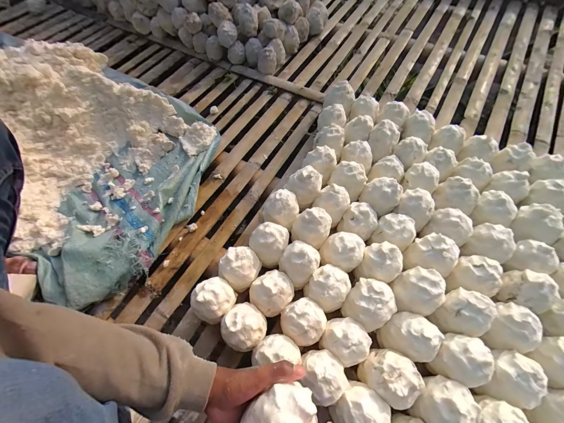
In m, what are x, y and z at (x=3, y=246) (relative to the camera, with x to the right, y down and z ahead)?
(-0.380, 0.048, 0.340)

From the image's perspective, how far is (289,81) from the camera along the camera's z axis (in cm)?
90.6

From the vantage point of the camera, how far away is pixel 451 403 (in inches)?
14.75

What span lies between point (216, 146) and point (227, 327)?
0.519 m

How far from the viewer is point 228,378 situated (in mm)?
328

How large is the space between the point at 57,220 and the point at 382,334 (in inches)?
32.37

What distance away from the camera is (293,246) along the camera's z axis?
1.701ft

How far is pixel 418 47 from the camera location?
949 millimetres

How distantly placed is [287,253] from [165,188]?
37.9cm

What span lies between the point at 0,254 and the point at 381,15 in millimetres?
1411

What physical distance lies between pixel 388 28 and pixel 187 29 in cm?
78.9

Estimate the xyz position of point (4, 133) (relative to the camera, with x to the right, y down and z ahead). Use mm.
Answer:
(-343, -97, 307)

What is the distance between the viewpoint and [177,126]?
2.525ft

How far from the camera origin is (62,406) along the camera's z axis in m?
0.140

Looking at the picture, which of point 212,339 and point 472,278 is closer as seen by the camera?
point 472,278

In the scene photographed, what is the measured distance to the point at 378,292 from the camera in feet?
1.492

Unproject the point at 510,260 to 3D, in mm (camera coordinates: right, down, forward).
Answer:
(473, 103, 516)

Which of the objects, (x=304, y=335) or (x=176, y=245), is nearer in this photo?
(x=304, y=335)

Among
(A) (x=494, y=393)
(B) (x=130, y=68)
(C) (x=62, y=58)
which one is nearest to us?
(A) (x=494, y=393)

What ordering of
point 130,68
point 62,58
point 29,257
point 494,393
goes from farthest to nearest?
point 130,68
point 62,58
point 29,257
point 494,393

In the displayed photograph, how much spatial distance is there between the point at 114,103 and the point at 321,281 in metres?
0.793

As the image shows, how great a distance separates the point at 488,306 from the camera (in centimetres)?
43.2

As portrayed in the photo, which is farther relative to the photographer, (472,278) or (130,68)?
(130,68)
